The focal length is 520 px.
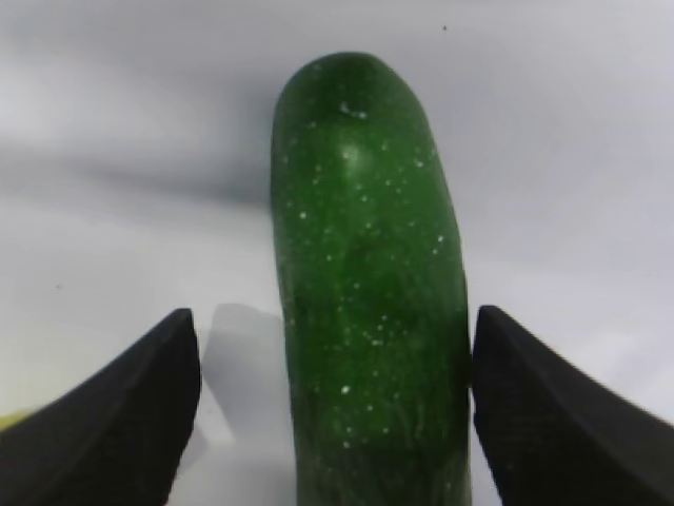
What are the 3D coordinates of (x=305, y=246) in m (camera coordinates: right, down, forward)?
(-0.007, 0.003, 0.103)

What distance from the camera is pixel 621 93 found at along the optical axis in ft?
0.554

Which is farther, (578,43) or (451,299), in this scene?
(578,43)

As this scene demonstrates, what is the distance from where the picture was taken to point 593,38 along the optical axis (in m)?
0.166

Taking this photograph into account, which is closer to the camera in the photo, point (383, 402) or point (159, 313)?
point (383, 402)

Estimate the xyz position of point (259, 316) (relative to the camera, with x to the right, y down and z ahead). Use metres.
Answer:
(-0.022, 0.023, 0.141)

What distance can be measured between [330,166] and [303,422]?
52mm

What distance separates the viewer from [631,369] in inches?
6.72

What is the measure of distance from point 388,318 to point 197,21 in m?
0.095

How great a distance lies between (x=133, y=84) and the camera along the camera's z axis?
133 millimetres

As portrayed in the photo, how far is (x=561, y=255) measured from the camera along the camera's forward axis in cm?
16.5

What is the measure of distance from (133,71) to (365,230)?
0.259ft

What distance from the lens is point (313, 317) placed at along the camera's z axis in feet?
0.330

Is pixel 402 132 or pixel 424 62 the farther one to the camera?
pixel 424 62

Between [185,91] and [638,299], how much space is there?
0.155 metres

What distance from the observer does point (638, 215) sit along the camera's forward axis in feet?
0.561

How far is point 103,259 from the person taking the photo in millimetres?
131

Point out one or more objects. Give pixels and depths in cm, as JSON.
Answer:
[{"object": "cucumber", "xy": [363, 242], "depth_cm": 9.8}]
